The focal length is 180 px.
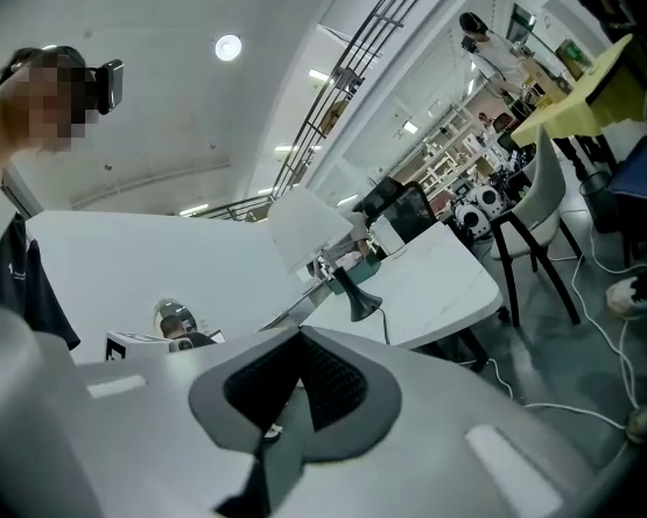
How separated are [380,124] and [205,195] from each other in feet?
20.325

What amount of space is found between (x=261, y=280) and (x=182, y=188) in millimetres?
5233

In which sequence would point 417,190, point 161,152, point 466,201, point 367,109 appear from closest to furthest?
1. point 417,190
2. point 466,201
3. point 367,109
4. point 161,152

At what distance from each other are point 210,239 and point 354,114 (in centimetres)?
308.2

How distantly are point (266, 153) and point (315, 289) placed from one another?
200.22 inches

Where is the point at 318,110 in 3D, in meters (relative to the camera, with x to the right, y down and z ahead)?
(-0.034, -3.224, 3.099)

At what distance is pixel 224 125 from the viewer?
11.878 feet

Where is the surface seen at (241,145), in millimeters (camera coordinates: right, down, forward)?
(-2471, -3487, 4439)

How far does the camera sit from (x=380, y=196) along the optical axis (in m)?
1.275

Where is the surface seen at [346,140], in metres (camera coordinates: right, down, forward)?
(0.466, -2.144, 2.823)

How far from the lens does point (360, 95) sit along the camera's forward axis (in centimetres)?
218.3

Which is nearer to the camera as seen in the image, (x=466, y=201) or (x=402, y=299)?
(x=402, y=299)

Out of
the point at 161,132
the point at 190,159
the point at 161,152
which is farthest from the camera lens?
the point at 190,159

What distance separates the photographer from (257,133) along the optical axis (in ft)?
13.711

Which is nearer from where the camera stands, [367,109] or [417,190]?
[417,190]

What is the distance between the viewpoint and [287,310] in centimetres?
170.0

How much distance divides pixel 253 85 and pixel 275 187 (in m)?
2.828

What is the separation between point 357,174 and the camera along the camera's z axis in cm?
305.2

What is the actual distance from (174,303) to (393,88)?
163.99 inches

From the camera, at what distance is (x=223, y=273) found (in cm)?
203.7

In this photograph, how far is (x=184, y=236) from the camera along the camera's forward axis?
1890 mm

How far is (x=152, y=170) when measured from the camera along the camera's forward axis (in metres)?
3.362

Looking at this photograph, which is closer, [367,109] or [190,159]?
[367,109]
